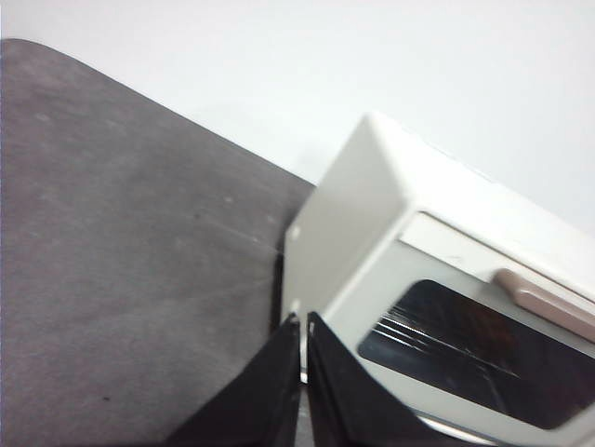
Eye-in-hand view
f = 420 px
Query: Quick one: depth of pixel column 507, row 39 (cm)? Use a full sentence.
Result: Relative to the camera, pixel column 507, row 39 sits at a depth of 65.6 cm.
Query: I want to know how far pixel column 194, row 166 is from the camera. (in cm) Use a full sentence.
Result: The camera is separated from pixel column 194, row 166 by 59.6 cm.
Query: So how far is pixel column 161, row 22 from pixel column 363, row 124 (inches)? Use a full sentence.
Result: Measured in 3D, the distance from pixel column 161, row 22 to pixel column 363, row 124 is 16.3 in.
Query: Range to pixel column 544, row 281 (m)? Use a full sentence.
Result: Pixel column 544, row 281 has a depth from the camera of 0.289 m.
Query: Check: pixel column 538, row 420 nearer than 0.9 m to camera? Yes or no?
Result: Yes
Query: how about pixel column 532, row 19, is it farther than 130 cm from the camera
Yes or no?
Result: No
